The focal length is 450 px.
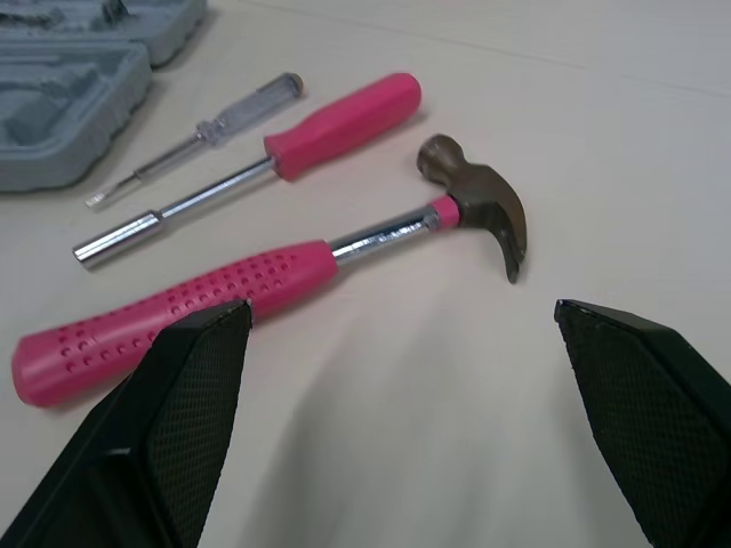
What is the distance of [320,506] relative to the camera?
0.12m

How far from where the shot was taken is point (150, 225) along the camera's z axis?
17.3 centimetres

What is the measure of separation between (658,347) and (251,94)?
219 millimetres

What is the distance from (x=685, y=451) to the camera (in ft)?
0.20

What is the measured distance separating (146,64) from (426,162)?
0.588 ft

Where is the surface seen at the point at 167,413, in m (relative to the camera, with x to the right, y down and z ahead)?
(-0.027, 0.018, 0.061)

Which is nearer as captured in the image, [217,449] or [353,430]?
[217,449]

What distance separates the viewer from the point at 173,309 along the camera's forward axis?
0.463 ft

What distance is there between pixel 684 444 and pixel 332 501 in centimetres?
8.3

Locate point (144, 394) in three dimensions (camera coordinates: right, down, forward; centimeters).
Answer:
(-3.0, 1.6, 6.2)

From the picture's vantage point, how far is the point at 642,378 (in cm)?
7.1

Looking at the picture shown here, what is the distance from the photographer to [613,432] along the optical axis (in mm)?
80

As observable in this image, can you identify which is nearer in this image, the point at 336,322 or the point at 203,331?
the point at 203,331

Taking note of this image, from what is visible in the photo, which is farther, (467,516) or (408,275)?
(408,275)

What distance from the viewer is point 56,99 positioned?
232 mm

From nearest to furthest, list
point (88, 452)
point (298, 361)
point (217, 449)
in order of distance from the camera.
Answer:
point (88, 452) < point (217, 449) < point (298, 361)

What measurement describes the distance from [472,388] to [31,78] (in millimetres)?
273

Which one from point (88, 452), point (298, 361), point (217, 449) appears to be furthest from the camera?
point (298, 361)

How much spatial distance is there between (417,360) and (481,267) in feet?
0.15

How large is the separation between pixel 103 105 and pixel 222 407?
0.20 metres

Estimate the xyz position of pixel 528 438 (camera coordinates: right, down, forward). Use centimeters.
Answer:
(4.5, 4.4, 12.4)

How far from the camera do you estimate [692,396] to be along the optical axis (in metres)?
0.06

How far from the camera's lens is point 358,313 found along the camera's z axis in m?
0.15
